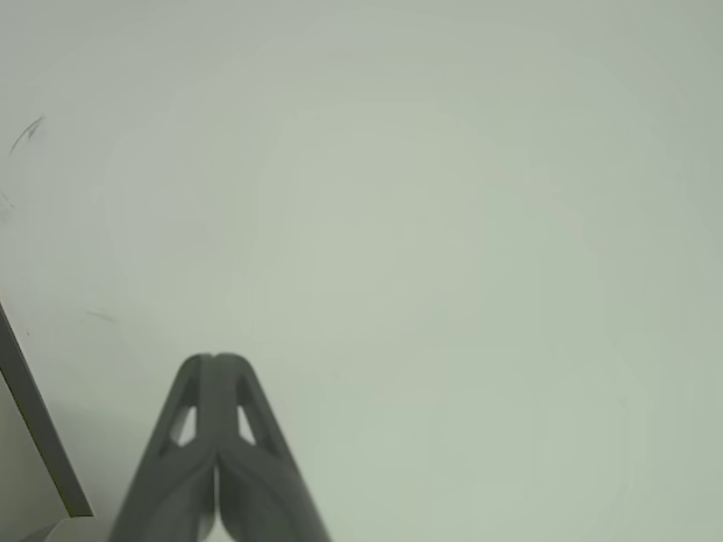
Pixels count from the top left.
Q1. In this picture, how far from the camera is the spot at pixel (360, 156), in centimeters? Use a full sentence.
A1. The distance from the camera to the spot at pixel (360, 156) is 64.4 centimetres.

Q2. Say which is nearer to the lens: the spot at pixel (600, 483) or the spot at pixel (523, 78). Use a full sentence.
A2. Of the two, the spot at pixel (600, 483) and the spot at pixel (523, 78), the one nearest the camera is the spot at pixel (523, 78).

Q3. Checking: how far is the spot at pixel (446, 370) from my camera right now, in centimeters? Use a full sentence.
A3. Relative to the camera, the spot at pixel (446, 370) sits at a depth of 79.8 centimetres.

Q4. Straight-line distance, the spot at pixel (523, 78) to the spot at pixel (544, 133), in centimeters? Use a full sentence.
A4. The actual distance between the spot at pixel (523, 78) and the spot at pixel (544, 133) is close to 6.4 centimetres.

